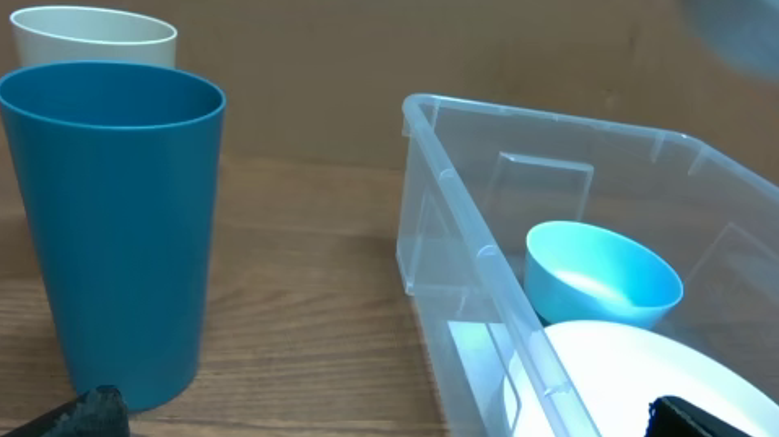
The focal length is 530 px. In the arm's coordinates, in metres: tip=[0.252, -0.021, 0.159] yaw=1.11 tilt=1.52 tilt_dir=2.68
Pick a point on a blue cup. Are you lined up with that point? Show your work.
Blue cup: at (114, 226)
Going straight down, the gripper lands: below the image
Gap right in the image: about -0.107 m
Gap up in the image: about 0.122 m
Image right, in the arm's axes = (cos(yaw), sin(yaw)) = (cos(1.11), sin(1.11)) = (0.445, 0.896)
Image up, in the arm's axes = (-sin(yaw), cos(yaw)) = (-0.896, 0.445)
Move = gap right * image right + gap up * image up = -0.107 * (0.445, 0.896) + 0.122 * (-0.896, 0.445) = (-0.157, -0.042) m
New position = tip + move = (0.252, -0.021) + (-0.157, -0.042) = (0.095, -0.063) m
Length of the move = sqrt((-0.157)^2 + (-0.042)^2) = 0.163 m
Lined up (within 0.02 m)? 0.163 >= 0.02, so no
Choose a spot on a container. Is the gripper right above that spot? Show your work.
Container: at (462, 281)
Going straight down, the gripper lands: below the image
Gap right in the image: about 0.056 m
Gap up in the image: about 0.175 m
Image right, in the arm's axes = (cos(yaw), sin(yaw)) = (cos(1.11), sin(1.11)) = (0.445, 0.896)
Image up, in the arm's axes = (-sin(yaw), cos(yaw)) = (-0.896, 0.445)
Move = gap right * image right + gap up * image up = 0.056 * (0.445, 0.896) + 0.175 * (-0.896, 0.445) = (-0.132, 0.128) m
New position = tip + move = (0.252, -0.021) + (-0.132, 0.128) = (0.120, 0.107) m
Length of the move = sqrt((-0.132)^2 + 0.128^2) = 0.184 m
Lined up (within 0.02 m)? 0.184 >= 0.02, so no
